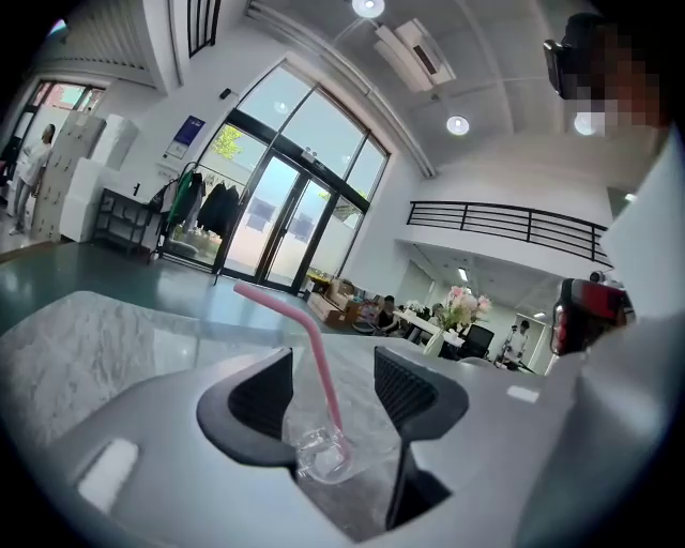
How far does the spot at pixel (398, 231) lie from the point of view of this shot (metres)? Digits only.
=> 4.54
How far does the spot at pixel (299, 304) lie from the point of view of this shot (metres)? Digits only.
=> 3.07
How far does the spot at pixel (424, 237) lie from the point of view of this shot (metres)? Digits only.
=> 3.95
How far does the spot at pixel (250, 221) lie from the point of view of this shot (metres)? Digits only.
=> 2.58
